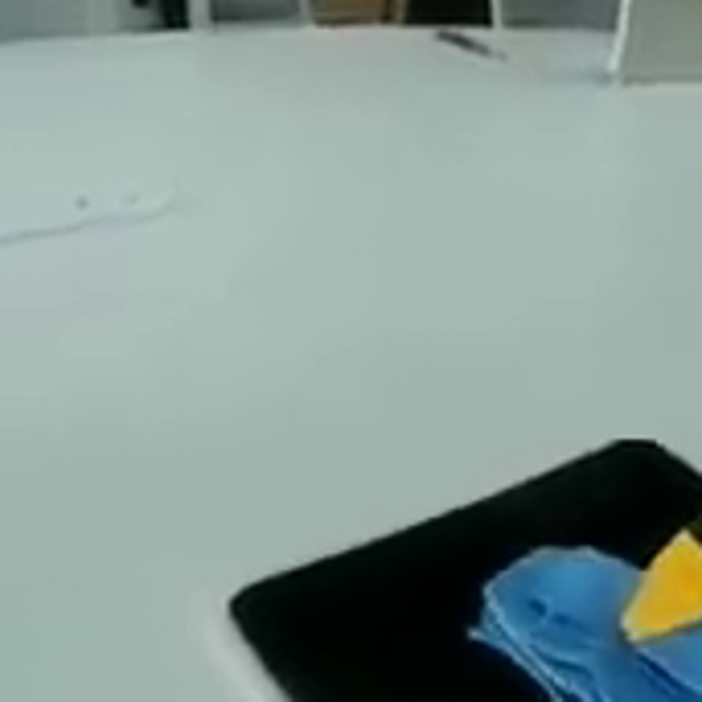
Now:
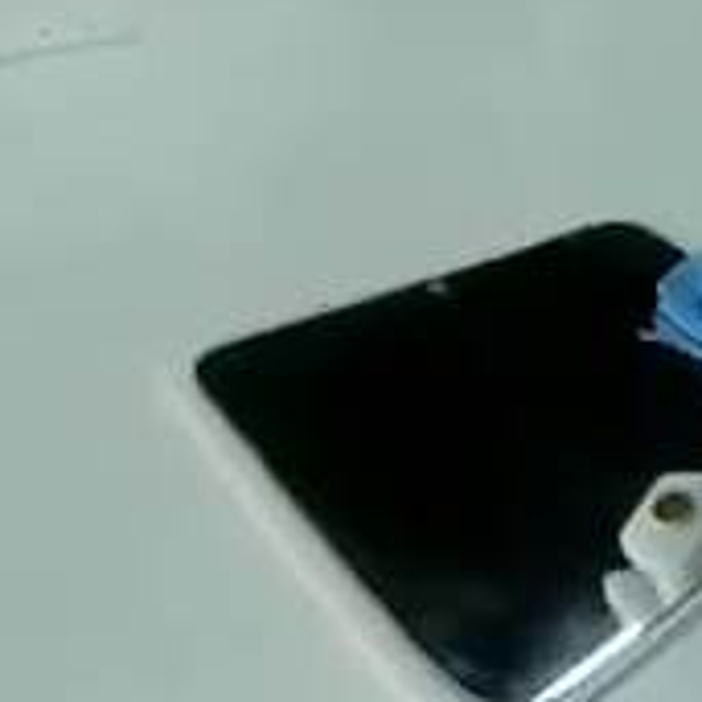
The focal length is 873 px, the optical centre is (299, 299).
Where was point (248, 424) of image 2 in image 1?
[276, 658]
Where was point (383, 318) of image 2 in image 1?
[405, 552]
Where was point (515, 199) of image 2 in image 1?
[533, 412]
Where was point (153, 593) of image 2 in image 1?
out of view
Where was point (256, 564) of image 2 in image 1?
out of view
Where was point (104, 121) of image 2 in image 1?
[139, 308]
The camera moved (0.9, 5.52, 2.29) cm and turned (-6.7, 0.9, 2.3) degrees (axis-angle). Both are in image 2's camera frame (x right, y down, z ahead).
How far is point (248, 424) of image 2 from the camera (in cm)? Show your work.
Same point in image 1: (276, 658)
Lens distortion: too large to triangulate
Depth by eye ≈ 28.7 cm
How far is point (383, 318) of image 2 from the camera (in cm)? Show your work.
Same point in image 1: (405, 552)
Lens distortion: too large to triangulate
Depth by eye ≈ 34.3 cm
